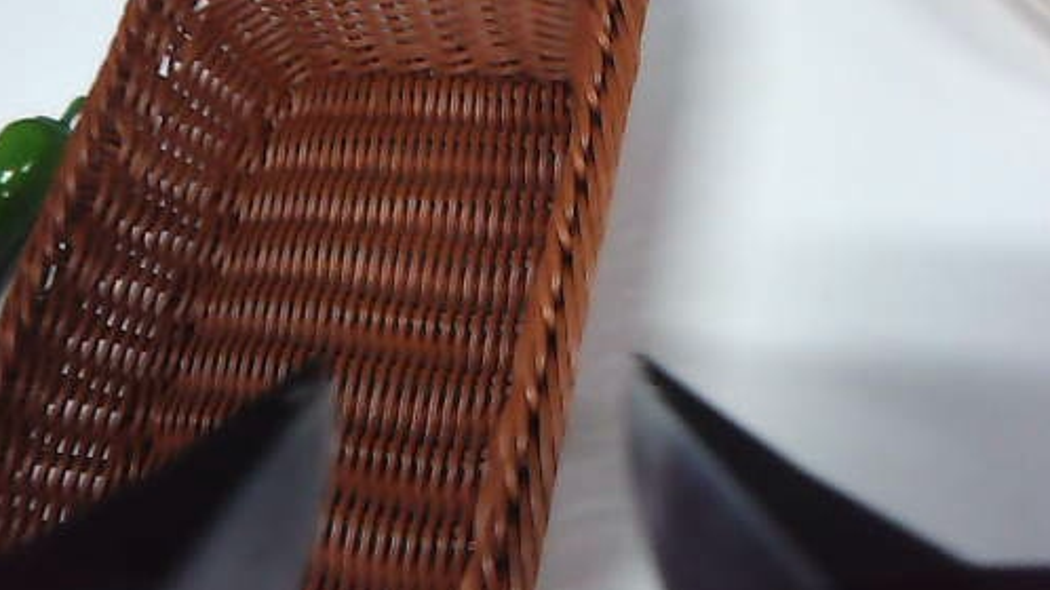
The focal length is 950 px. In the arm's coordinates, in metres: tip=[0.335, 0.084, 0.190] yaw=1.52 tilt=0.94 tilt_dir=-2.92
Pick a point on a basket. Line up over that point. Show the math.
Basket: pixel (361, 224)
Where the gripper would land: (670, 567)
Offset right in the picture ~ -0.097 m
Offset up in the picture ~ 0.117 m
Picture right, in the arm's axes = (cos(yaw), sin(yaw)) = (cos(1.52), sin(1.52)) = (0.051, 0.999)
Picture up, in the arm's axes = (-sin(yaw), cos(yaw)) = (-0.999, 0.051)
Move = offset right * picture right + offset up * picture up = -0.097 * (0.051, 0.999) + 0.117 * (-0.999, 0.051) = (-0.122, -0.091) m
New position = tip + move = (0.335, 0.084) + (-0.122, -0.091) = (0.213, -0.007) m
Distance to move = sqrt((-0.122)**2 + (-0.091)**2) = 0.152 m
Lined up already (within 0.02 m)? 0.152 >= 0.02, so no
